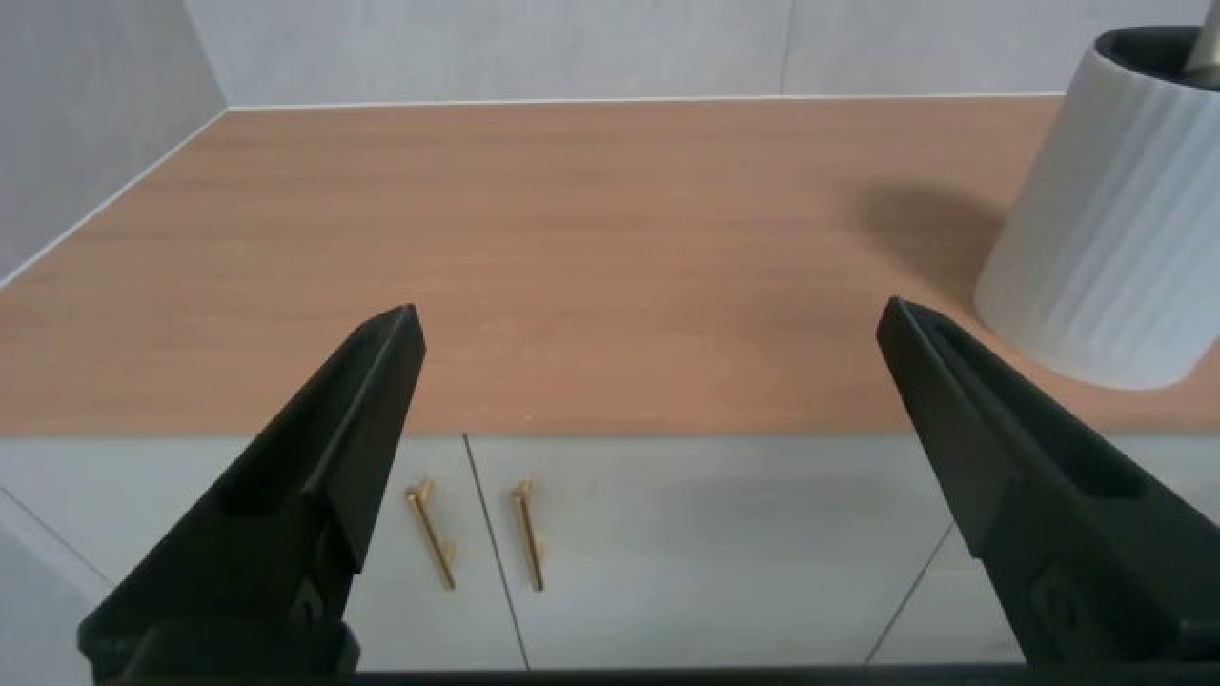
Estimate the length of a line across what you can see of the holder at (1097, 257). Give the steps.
Actual size ≈ 22.7 cm
Edge pixels: (1097, 39), (1097, 385)
Size in the image = 385 - 39 = 346 px
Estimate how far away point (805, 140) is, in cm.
76.7
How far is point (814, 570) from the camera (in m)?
0.588
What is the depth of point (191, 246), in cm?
59.2
